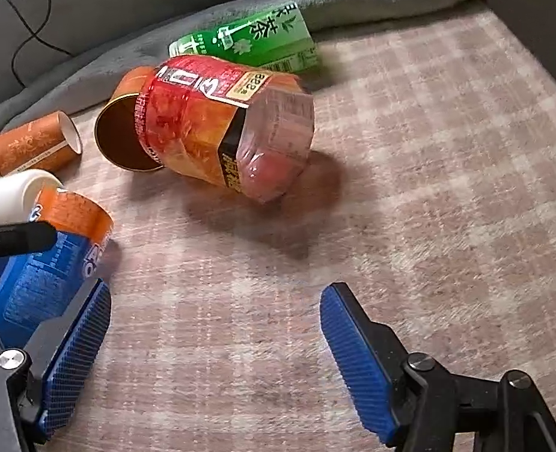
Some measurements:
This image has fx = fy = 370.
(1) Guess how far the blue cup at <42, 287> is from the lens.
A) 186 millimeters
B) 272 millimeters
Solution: A
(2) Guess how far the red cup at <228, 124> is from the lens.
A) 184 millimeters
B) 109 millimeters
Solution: A
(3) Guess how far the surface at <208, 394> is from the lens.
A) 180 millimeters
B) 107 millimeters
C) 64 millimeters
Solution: A
